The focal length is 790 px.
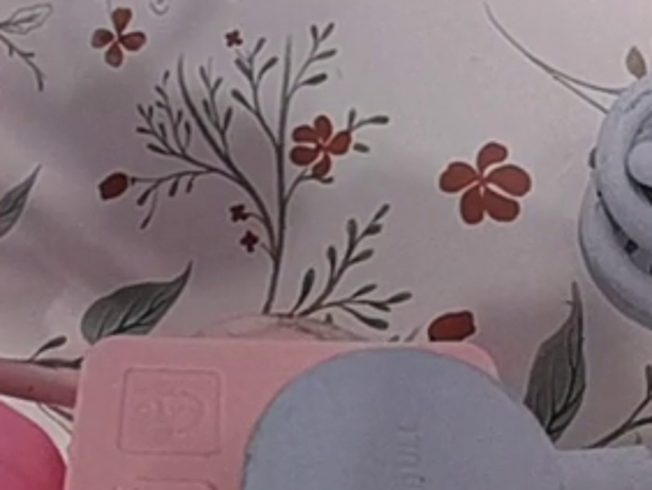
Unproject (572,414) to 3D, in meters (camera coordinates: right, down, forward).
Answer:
(0.048, 0.034, 0.149)

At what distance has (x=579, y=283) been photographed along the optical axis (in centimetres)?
14.9

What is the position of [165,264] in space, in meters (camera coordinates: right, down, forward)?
(-0.036, 0.005, 0.174)

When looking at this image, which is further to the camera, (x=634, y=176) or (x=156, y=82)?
(x=156, y=82)

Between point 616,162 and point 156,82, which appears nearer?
point 616,162

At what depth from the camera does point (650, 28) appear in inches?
5.77

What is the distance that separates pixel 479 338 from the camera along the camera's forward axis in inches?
6.07

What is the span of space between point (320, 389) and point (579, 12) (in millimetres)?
103

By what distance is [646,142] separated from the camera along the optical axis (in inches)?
5.33

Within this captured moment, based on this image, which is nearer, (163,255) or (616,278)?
(616,278)

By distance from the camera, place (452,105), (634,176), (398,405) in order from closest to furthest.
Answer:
(398,405)
(634,176)
(452,105)

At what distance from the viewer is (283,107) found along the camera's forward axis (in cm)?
16.7

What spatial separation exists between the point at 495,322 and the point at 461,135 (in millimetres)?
38

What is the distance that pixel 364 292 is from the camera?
0.16 meters

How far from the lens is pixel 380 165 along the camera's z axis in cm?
16.1

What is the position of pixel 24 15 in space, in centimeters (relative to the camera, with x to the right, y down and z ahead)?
(-7.8, -5.9, 18.9)

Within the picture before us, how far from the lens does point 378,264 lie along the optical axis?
161mm

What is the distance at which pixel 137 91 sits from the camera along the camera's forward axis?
17.8 centimetres

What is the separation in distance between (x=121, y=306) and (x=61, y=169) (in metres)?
0.04

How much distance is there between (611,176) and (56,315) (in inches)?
5.03

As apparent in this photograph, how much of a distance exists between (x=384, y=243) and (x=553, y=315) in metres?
0.04

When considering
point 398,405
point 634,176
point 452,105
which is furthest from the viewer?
point 452,105

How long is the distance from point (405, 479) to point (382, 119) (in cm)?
9.5
